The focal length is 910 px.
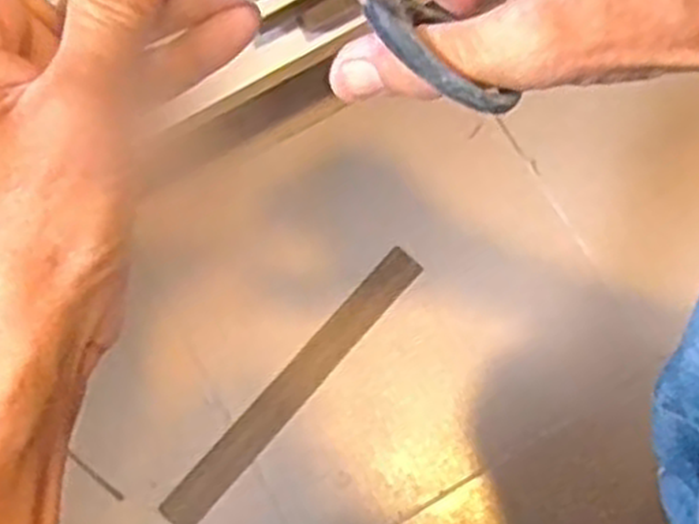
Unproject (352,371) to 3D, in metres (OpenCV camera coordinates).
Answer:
(0.003, 0.082, 0.678)

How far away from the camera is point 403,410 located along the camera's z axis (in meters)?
0.673

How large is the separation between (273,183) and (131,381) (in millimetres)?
181

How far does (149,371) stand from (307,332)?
4.78 inches

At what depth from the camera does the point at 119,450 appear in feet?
2.171

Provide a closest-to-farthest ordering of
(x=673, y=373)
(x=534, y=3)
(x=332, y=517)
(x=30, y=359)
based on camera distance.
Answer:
(x=30, y=359)
(x=534, y=3)
(x=673, y=373)
(x=332, y=517)

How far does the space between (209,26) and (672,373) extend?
0.212 meters

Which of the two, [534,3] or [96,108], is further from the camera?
[534,3]

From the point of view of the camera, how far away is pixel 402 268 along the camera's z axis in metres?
0.699

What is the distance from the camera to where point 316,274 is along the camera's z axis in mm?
695

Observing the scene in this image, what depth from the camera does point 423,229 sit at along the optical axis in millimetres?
703

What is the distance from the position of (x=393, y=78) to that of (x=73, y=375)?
12.2cm

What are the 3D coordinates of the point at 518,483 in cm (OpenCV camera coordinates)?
(12.4, 16.3, 66.5)

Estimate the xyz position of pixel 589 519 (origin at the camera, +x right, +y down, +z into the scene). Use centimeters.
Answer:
(17.4, 18.6, 65.6)

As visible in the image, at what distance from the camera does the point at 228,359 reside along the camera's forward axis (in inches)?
26.84

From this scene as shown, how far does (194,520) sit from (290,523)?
69 millimetres

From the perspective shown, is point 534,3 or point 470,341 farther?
point 470,341

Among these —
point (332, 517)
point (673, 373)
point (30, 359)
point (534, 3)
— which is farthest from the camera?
point (332, 517)

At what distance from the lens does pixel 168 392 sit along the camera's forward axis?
2.208ft

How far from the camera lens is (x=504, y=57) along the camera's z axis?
25.6cm

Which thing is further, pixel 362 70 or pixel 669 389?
pixel 669 389

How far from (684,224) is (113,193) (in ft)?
1.890

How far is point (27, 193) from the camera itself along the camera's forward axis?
220 millimetres
